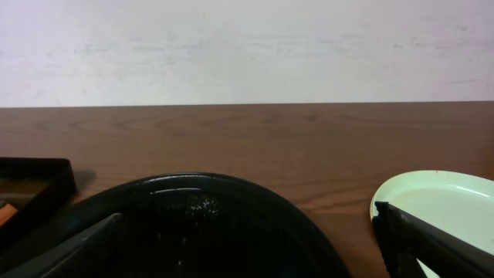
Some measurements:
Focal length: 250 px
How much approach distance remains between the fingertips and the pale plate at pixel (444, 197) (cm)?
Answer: Something like 18.4 centimetres.
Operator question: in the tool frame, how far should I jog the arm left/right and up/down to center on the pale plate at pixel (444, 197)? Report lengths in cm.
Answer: Move the gripper 25.2 centimetres right and 12.7 centimetres down.
